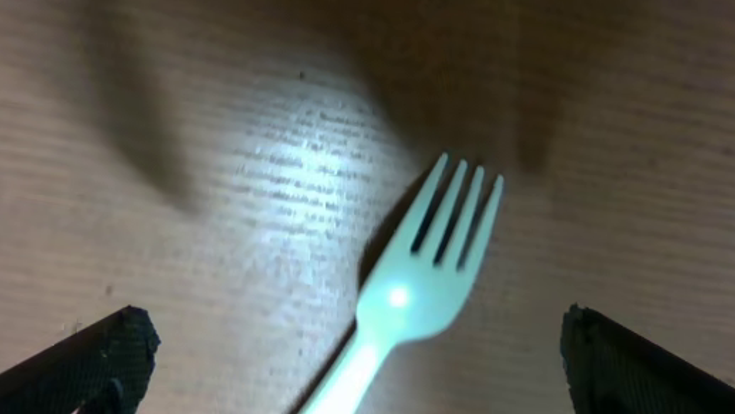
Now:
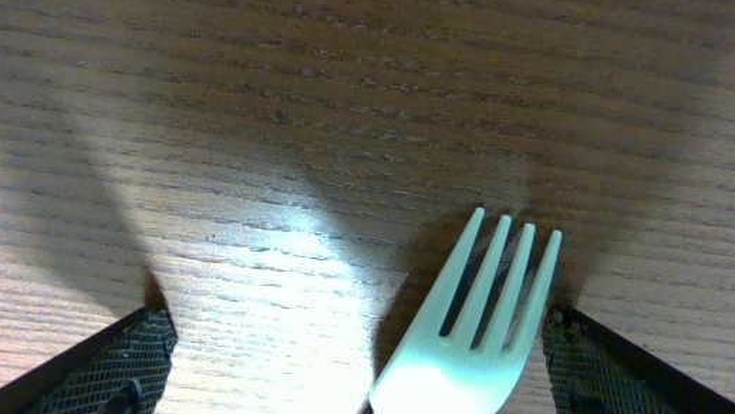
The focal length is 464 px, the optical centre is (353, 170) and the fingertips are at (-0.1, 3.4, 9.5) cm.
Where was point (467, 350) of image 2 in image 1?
[430, 265]
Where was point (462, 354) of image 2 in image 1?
[427, 269]
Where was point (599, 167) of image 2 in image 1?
[528, 126]
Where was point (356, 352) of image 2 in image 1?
[345, 271]
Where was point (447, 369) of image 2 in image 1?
[414, 281]
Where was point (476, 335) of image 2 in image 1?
[438, 252]
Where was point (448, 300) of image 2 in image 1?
[417, 225]
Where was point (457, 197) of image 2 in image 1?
[427, 145]
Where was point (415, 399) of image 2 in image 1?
[390, 306]
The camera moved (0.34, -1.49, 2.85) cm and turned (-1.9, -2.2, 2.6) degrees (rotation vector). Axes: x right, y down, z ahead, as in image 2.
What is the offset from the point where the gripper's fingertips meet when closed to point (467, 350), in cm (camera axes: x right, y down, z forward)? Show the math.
Match in image 1: (430, 265)
Lens distortion: small
Corrected for the turn = (430, 265) rotated by (1.9, 2.2, -2.6) degrees = (452, 246)
Parallax in y = 246 − 350 = -104 px
Pixels from centre = 246 − 170 = 76 px
Depth = (focal length × move down − pixels from centre × move ahead) ÷ parallax = (464 × (-1.49) − 76 × 2.85) ÷ (-104) = (-691.36 − 216.6) ÷ (-104) = -907.96 ÷ (-104) = 8.7 cm
Right of the camera = (x − centre x) × depth ÷ focal length = (467 − 353) × 8.7 ÷ 464 = 2.1 cm
Down from the camera = (y − centre y) × depth ÷ focal length = (350 − 170) × 8.7 ÷ 464 = 3.4 cm
Offset = (right, down, depth) − fingertips = (2.1, 3.4, 8.7) − (-0.1, 3.4, 9.5) = (2.2, 0.0, -0.8) cm
Between the fingers? maybe
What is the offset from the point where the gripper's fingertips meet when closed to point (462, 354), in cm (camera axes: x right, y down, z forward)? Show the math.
Match in image 1: (427, 269)
Lens distortion: small
Corrected for the turn = (427, 269) rotated by (1.9, 2.2, -2.6) degrees = (449, 250)
Parallax in y = 250 − 354 = -104 px
Pixels from centre = 250 − 170 = 80 px
Depth = (focal length × move down − pixels from centre × move ahead) ÷ parallax = (464 × (-1.49) − 80 × 2.85) ÷ (-104) = (-691.36 − 228) ÷ (-104) = -919.36 ÷ (-104) = 8.8 cm
Right of the camera = (x − centre x) × depth ÷ focal length = (462 − 353) × 8.8 ÷ 464 = 2.1 cm
Down from the camera = (y − centre y) × depth ÷ focal length = (354 − 170) × 8.8 ÷ 464 = 3.5 cm
Offset = (right, down, depth) − fingertips = (2.1, 3.5, 8.8) − (-0.1, 3.4, 9.5) = (2.2, 0.1, -0.7) cm
Between the fingers? maybe
